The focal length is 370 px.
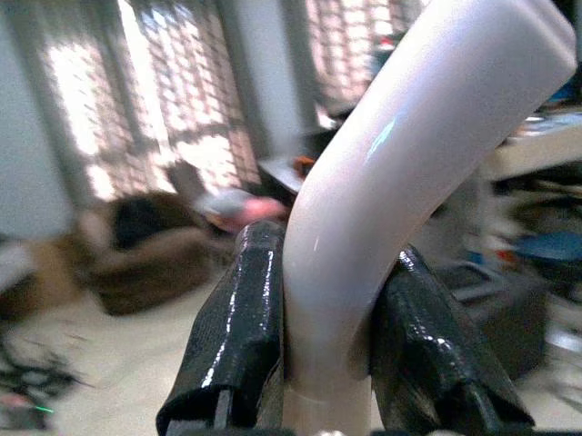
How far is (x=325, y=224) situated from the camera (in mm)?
65

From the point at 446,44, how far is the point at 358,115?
0.018 metres

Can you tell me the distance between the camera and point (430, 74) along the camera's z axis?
0.059 meters

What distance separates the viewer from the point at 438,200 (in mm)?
65

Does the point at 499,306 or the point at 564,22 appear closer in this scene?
the point at 564,22

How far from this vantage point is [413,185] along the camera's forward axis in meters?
0.061

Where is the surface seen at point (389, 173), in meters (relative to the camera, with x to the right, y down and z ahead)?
(0.017, -0.007, 0.061)

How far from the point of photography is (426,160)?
6.0 cm

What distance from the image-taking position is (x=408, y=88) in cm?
6.1

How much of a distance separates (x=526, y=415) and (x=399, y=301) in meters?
0.027

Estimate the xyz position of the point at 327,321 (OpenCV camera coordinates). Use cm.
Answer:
(0.7, 2.0, 6.9)

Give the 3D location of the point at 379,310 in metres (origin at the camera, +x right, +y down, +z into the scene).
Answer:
(0.016, 0.017, 0.067)

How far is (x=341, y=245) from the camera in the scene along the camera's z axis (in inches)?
2.53

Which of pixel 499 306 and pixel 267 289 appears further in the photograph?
pixel 499 306

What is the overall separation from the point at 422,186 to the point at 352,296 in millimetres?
23

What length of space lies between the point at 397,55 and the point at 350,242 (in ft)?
0.111

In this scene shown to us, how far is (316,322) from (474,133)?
43 millimetres

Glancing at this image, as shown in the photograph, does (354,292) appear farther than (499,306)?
No

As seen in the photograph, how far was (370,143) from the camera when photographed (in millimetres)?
62

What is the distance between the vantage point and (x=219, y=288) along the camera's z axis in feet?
0.231
